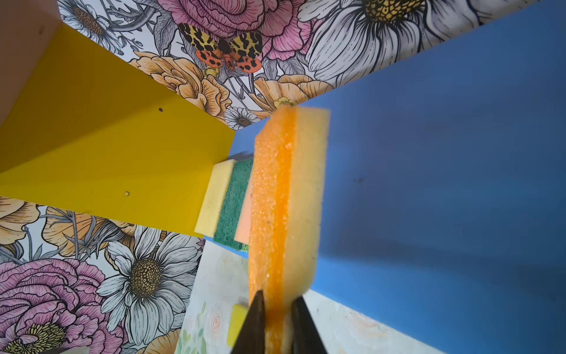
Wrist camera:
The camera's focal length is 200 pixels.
[request] How much is the distance from the orange sponge located at <276, 199> to point <487, 218>?
[reply] They're about 12.1 cm apart.
[request] How much is the distance from point <406, 248> to point <257, 28>?
[reply] They're about 36.4 cm apart.
[request] How much is the distance from point <138, 195> to point <446, 237>?
[reply] They're about 34.9 cm apart.
